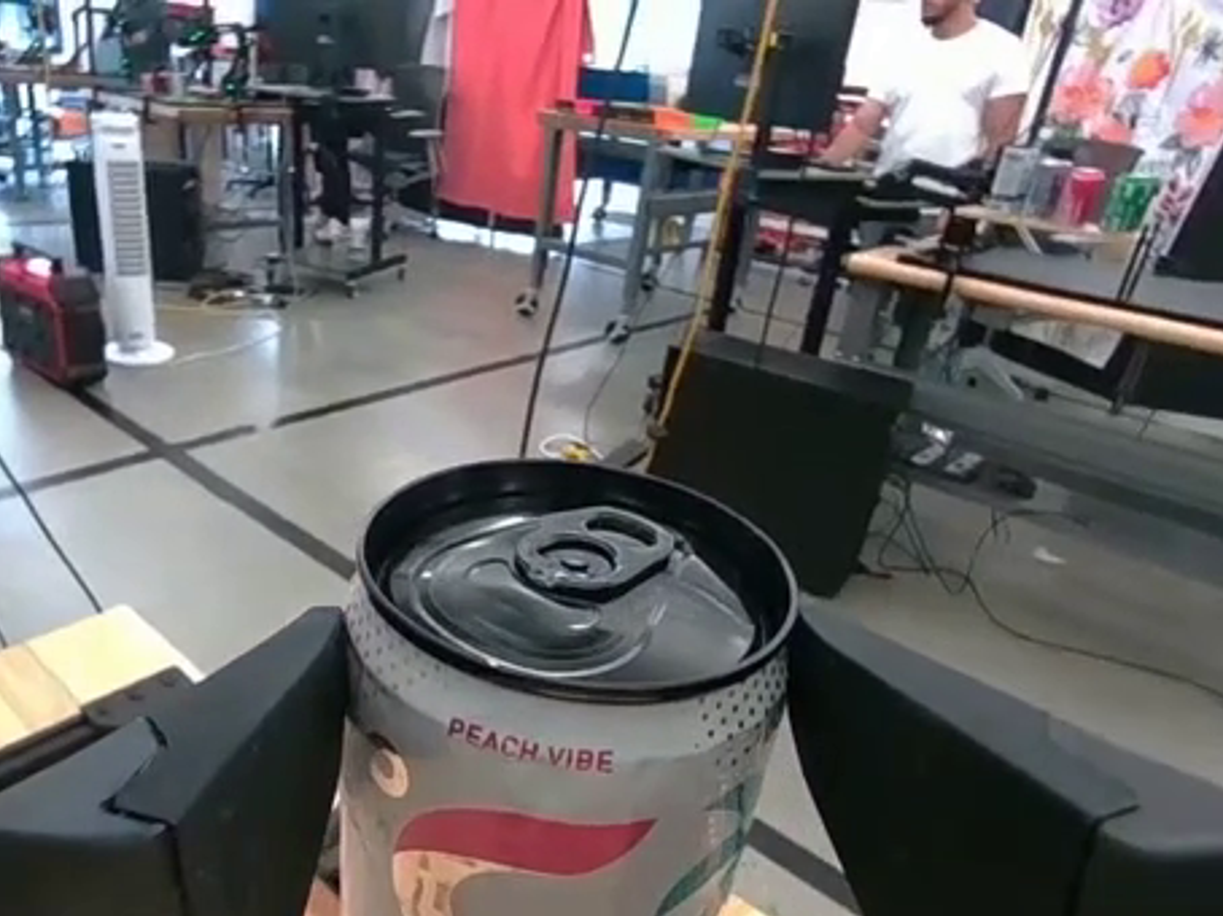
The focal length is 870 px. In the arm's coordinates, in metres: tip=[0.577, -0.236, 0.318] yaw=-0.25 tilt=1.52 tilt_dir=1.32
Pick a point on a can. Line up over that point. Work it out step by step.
Can: pixel (575, 602)
Going straight down, the gripper lands at: (577, 638)
Offset right in the picture ≈ -0.001 m
Offset up in the picture ≈ -0.001 m
Picture right, in the arm's axes = (cos(yaw), sin(yaw)) = (cos(-0.25), sin(-0.25)) = (0.969, -0.247)
Picture up, in the arm's axes = (-sin(yaw), cos(yaw)) = (0.247, 0.969)
Move = offset right * picture right + offset up * picture up = -0.001 * (0.969, -0.247) + (-0.001) * (0.247, 0.969) = (-0.001, -0.001) m
Goal = tip + move = (0.577, -0.236) + (-0.001, -0.001) = (0.576, -0.237) m
Length of the move = sqrt((-0.001)^2 + (-0.001)^2) = 0.001 m
Already lined up (within 0.02 m)? 0.001 < 0.02, so yes
